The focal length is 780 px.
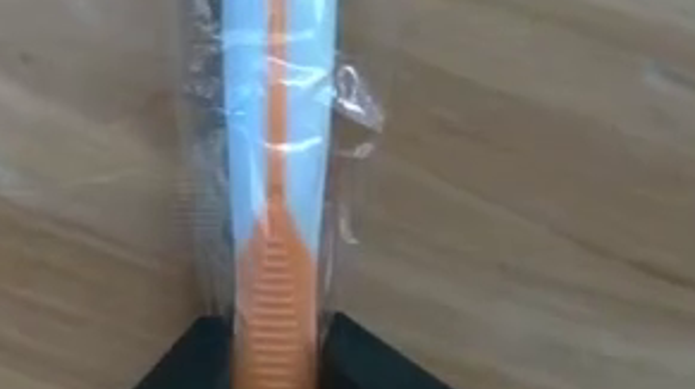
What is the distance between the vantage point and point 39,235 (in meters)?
0.099

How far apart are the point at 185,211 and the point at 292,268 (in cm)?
1.7

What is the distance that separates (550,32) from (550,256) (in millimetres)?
28

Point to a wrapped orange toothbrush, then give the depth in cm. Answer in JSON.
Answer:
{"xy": [280, 139], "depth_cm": 9.3}

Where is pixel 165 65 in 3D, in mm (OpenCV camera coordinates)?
(-23, -16, 95)

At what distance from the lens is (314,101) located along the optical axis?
0.309ft

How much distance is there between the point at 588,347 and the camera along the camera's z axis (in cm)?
10.8

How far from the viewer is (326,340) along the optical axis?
3.79 inches

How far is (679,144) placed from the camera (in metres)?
0.103

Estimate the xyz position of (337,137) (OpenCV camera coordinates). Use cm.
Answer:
(-0.2, -0.7, 9.9)

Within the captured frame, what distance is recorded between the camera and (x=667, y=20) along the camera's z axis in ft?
0.325

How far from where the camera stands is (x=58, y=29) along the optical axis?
93 mm

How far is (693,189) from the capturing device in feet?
0.342

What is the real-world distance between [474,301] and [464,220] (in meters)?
0.011
